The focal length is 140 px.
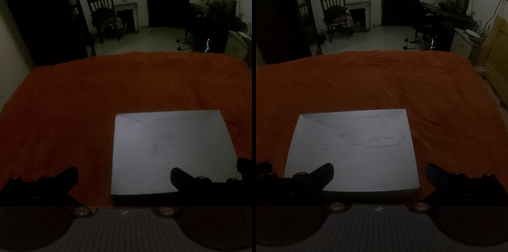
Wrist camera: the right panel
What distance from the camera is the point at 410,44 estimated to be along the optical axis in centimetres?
220.8

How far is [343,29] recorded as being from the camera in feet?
7.484

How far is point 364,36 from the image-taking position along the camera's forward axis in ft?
7.993

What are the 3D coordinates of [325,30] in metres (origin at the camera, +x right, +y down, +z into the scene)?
(-1.104, -1.891, 2.233)

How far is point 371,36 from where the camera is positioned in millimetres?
2422

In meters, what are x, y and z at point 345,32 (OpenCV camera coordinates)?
(-0.708, -1.851, 2.364)

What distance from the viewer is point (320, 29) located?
7.252 feet

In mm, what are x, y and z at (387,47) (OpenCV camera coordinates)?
(82, -1289, 2133)

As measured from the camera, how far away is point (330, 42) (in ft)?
7.757

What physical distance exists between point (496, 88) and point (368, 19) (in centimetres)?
270.8

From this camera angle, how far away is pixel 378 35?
96.77 inches

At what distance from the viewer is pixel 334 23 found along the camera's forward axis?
6.820 ft

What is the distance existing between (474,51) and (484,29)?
58.1 cm

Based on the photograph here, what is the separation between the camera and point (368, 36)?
2.447 metres
